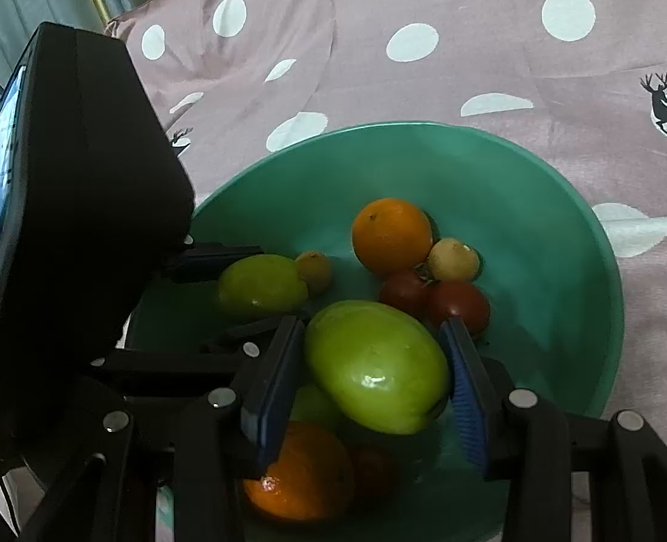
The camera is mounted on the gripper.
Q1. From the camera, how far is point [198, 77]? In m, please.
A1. Maybe 0.574 m.

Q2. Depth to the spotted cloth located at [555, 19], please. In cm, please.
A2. It's about 29.5 cm away.

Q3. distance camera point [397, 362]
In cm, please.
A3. Roughly 9.3 cm from the viewpoint.

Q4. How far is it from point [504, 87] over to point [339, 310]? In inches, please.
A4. 12.6 in

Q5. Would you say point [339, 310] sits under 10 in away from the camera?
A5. yes

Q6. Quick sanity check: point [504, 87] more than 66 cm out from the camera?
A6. no

